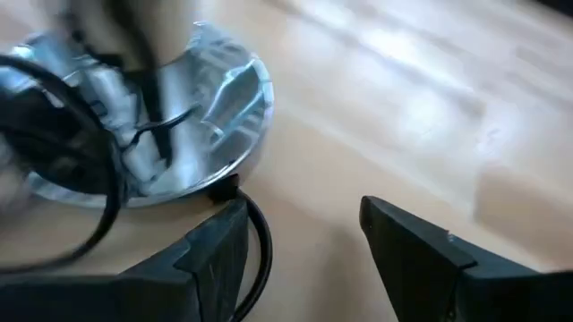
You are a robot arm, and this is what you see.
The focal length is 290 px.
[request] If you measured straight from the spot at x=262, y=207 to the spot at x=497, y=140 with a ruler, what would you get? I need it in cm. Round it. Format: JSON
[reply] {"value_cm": 13}
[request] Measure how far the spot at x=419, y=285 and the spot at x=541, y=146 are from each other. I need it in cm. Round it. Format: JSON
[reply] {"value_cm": 15}
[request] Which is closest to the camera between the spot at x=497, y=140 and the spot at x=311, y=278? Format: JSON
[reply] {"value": "spot at x=311, y=278"}
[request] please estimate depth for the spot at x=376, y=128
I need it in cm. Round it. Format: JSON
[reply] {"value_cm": 14}
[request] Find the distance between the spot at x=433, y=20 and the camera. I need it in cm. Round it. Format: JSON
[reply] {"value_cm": 21}
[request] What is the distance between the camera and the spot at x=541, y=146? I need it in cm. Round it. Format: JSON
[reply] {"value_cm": 16}
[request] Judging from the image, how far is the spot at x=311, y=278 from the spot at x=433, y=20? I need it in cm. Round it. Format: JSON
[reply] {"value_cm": 21}
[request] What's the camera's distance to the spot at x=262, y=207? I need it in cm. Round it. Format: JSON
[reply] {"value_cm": 11}
